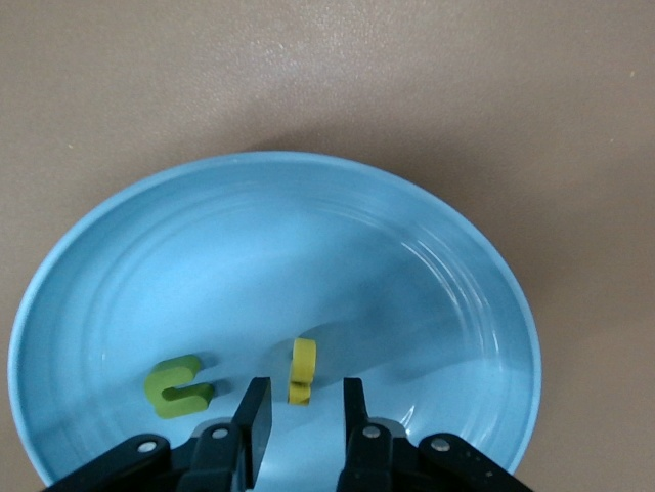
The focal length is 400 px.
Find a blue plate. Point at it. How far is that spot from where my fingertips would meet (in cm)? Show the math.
Where the fingertips would meet: at (305, 400), depth ≈ 16.4 cm
Blue plate: at (308, 236), depth ≈ 14.8 cm
Ahead = object depth - fingertip depth = 14.8 - 16.4 = -1.6 cm
Right of the fingertips ≈ 0.2 cm
Down from the fingertips ≈ -6.8 cm
Total distance = sqrt(ahead^2 + right^2 + down^2) = sqrt((-1.6)^2 + 0.2^2 + (-6.8)^2) = 7.0 cm
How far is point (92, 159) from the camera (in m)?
0.142
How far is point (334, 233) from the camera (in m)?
0.148
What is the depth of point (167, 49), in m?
0.132
